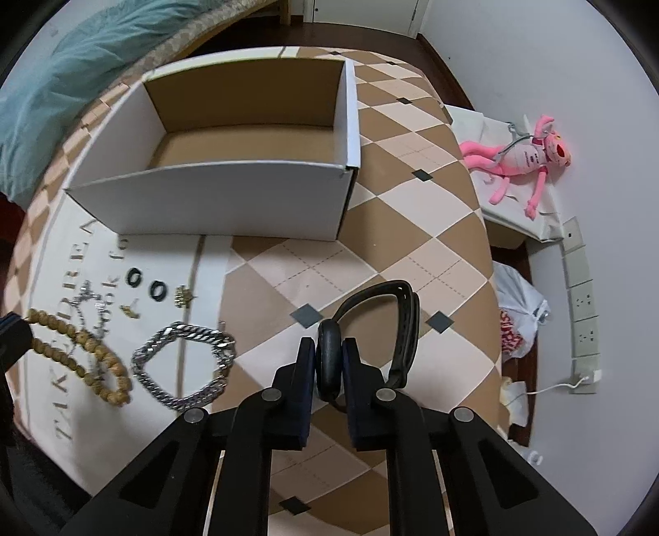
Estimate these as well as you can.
The estimated depth of the black watch at (329,358) from the camera is 10.9 cm.
Measured in 3D, the distance from the checkered cloth at (370,231) to the black watch at (329,358) is 9.3 cm.
The checkered cloth at (370,231) sits 16.8 cm from the camera.
Between point (254,224) and the pink plush toy at (522,161), the greater distance from the camera belongs to the pink plush toy at (522,161).
Checking the plastic bag at (518,320) against point (366,458), the one with less depth is point (366,458).
The depth of point (219,244) is 15.7 cm.
From the plastic bag at (518,320) to point (258,431) it is 57.6 cm.
